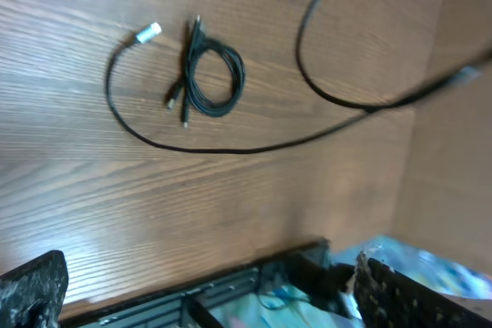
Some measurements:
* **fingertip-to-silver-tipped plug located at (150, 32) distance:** 34.1 cm
